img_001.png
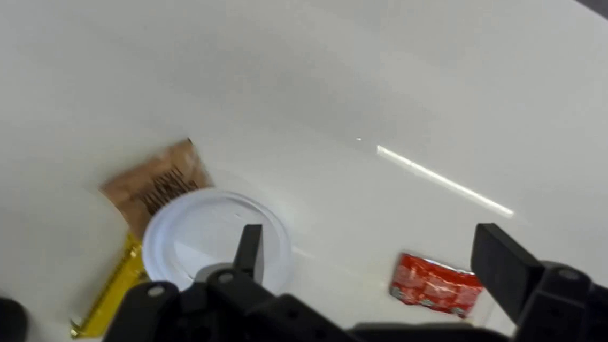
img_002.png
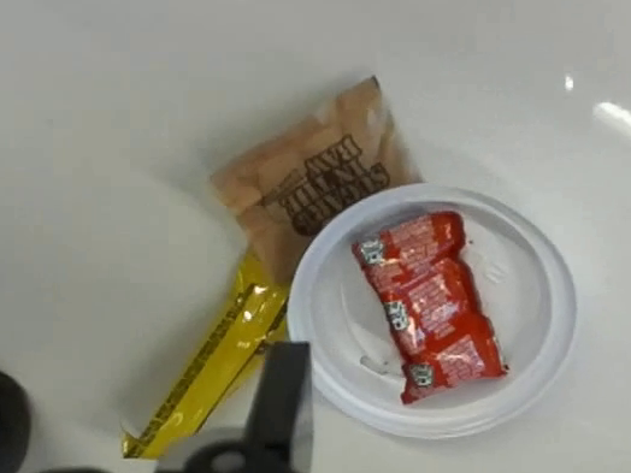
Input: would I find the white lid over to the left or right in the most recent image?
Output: right
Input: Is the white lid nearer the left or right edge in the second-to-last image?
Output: left
